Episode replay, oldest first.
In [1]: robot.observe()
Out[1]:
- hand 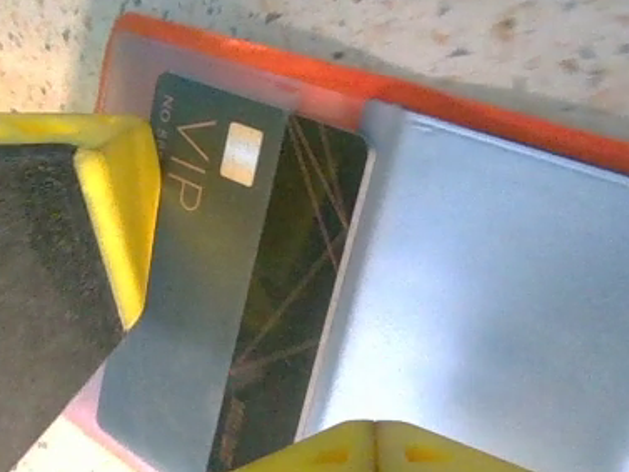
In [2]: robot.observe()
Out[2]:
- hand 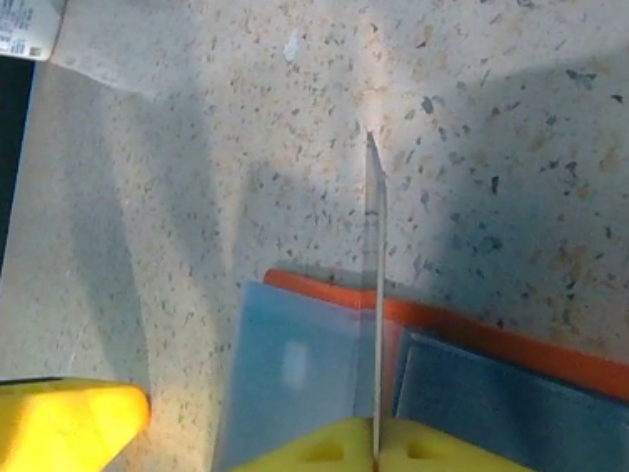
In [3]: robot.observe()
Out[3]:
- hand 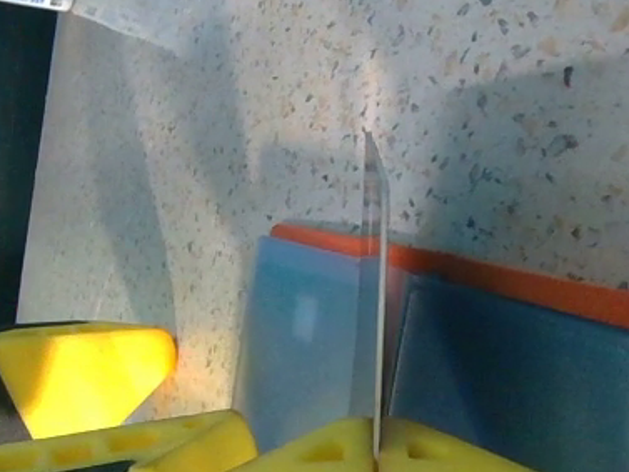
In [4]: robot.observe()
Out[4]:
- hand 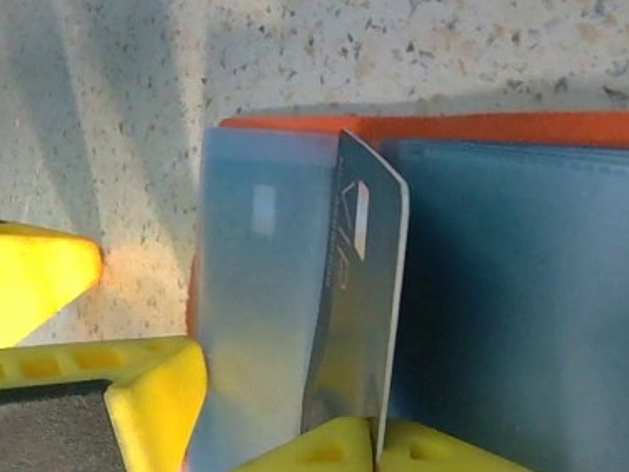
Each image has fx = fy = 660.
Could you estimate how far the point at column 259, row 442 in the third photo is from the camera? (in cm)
18.6

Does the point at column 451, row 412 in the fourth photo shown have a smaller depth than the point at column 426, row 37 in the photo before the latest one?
yes

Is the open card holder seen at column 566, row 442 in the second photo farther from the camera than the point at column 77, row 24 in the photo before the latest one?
no

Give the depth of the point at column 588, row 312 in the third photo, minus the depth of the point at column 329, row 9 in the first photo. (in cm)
-2.5

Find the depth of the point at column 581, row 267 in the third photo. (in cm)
10.2

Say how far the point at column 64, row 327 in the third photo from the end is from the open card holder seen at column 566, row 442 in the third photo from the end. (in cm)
33.4

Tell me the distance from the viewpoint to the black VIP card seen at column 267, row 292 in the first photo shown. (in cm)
13.1

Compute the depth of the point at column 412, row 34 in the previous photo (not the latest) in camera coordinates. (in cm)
14.6

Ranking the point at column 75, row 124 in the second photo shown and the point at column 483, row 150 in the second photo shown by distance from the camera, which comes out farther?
point at column 75, row 124 in the second photo shown

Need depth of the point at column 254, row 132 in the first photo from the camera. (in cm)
12.6

